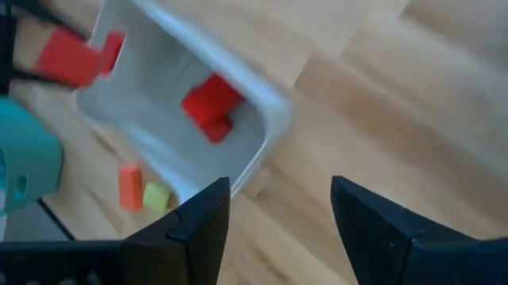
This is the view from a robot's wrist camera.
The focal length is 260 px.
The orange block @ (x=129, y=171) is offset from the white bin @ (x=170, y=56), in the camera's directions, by 2.9 in left, 5.5 in down and 2.1 in forward.
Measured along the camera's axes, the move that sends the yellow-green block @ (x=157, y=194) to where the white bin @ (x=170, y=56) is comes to 1.1 in right, 6.6 in up and 1.3 in back.
